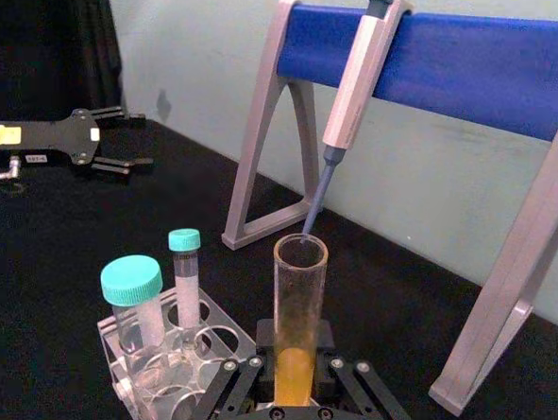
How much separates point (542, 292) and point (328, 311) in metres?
0.220

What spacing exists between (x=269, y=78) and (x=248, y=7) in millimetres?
238

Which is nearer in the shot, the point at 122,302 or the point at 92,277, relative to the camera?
the point at 122,302

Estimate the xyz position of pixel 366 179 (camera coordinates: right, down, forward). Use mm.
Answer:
(116, -41, 494)

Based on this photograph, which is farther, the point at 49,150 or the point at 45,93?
the point at 45,93

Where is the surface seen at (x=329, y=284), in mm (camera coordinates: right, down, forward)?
(55, 81, 408)

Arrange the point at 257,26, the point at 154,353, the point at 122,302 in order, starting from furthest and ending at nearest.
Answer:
the point at 257,26
the point at 154,353
the point at 122,302

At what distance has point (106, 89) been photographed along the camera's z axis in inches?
36.57

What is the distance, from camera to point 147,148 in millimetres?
726

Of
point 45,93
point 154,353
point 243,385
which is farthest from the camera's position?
point 45,93

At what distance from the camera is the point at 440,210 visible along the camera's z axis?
0.432 m

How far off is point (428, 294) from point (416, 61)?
0.795 ft

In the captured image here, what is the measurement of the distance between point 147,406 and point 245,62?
51.4 cm

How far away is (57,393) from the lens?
28.3 centimetres

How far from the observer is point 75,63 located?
0.890 meters

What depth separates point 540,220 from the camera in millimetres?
231

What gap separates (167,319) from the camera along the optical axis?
25.8cm

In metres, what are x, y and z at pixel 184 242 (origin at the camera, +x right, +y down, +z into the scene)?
(-0.064, 0.022, 0.253)

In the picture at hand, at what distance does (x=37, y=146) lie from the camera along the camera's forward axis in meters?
0.360

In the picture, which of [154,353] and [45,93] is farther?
[45,93]

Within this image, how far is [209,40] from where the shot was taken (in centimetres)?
64.5

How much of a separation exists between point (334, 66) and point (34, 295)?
0.371 m

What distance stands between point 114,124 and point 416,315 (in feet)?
1.285
